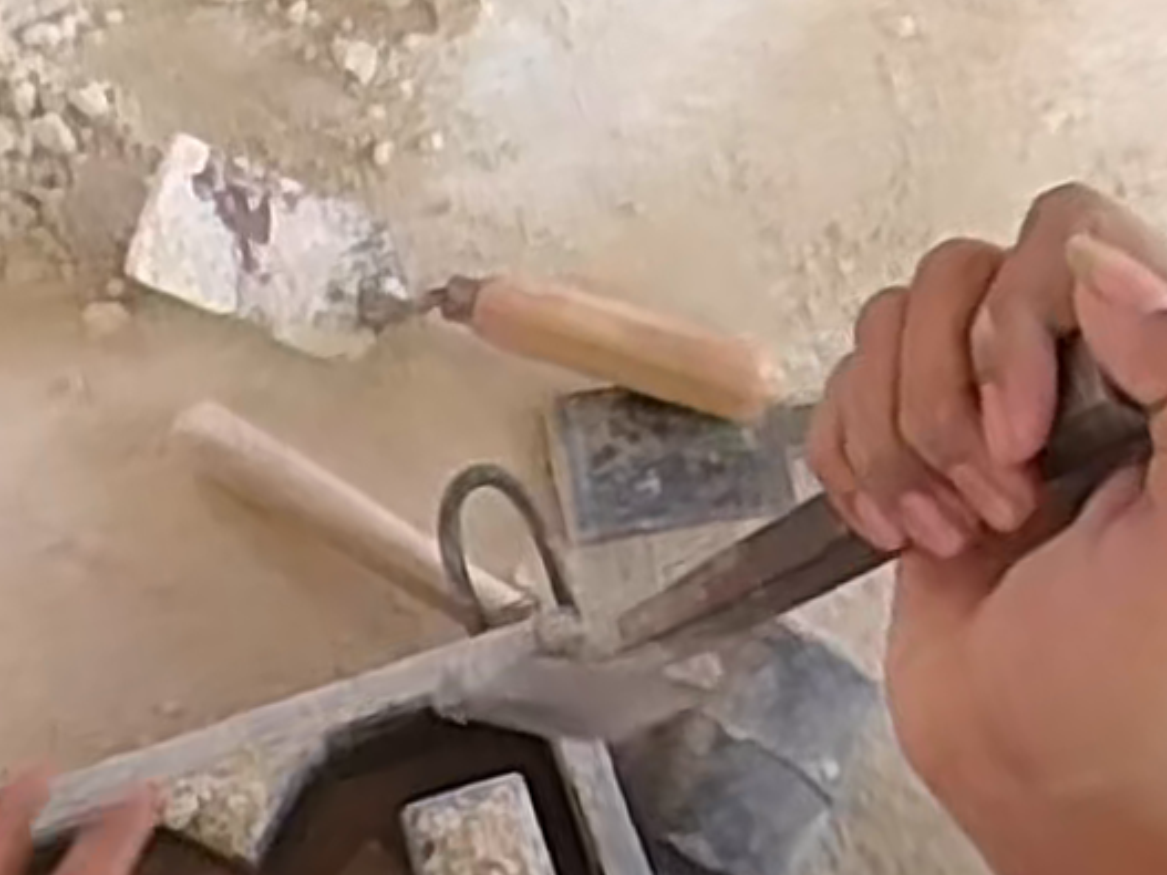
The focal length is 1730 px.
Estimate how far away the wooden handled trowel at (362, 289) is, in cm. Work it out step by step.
Edges: (149, 183), (763, 412)
True size: about 27.7 cm
Size in the image = sqrt((763 - 149)^2 + (412 - 183)^2) = 655 px
Distance from the camera = focal length * true size / size in the image = 1730 * 27.7 / 655 = 73.2 cm
